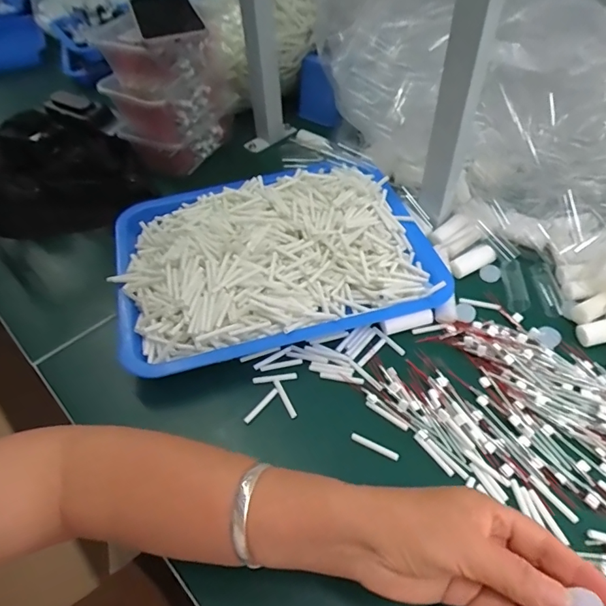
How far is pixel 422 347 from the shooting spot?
436 millimetres

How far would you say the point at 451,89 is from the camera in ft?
1.378

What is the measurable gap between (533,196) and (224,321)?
38.9cm

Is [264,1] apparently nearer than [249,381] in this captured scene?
No

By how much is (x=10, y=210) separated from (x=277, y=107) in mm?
364

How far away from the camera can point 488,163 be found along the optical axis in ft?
1.854

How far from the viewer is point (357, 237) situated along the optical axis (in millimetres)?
487

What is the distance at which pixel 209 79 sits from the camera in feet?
1.889

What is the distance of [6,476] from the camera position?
28.3cm

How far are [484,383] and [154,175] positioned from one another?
0.477 metres

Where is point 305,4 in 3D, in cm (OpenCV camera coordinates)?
(0.3, -39.7, 60.1)

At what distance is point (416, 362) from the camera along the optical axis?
0.427 m

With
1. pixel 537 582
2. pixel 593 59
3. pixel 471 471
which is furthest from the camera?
pixel 593 59

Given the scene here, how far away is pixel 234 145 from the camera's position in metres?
0.644

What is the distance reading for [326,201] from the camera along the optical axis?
512 millimetres

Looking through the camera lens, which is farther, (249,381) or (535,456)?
(249,381)

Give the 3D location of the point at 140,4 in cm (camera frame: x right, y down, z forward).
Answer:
(-17.3, -31.6, 47.9)

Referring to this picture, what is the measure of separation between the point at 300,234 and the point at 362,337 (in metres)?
0.138

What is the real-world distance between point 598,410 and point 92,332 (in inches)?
18.42

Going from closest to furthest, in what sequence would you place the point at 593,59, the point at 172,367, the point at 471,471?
the point at 471,471
the point at 172,367
the point at 593,59

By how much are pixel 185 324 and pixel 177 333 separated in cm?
1.1

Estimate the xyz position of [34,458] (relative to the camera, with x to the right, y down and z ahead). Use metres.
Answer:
(-0.175, 0.101, 0.294)

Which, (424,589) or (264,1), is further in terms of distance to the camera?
(264,1)
